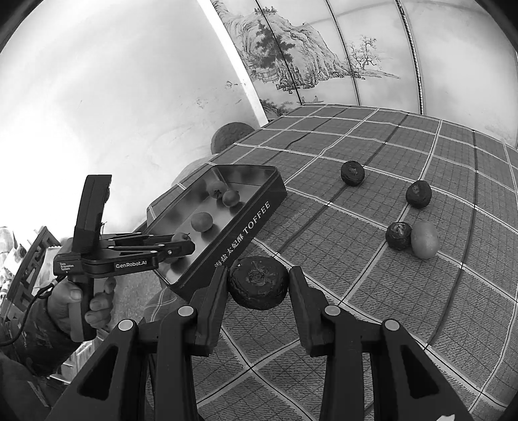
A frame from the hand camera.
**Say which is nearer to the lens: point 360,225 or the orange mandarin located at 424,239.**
orange mandarin located at 424,239

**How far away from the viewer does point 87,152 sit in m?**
1.118

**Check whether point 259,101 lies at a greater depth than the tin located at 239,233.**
yes

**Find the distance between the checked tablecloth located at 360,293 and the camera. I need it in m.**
0.175

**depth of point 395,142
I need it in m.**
0.338

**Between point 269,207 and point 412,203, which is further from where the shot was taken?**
point 269,207

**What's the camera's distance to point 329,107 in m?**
0.613

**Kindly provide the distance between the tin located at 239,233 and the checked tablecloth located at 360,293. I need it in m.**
0.164

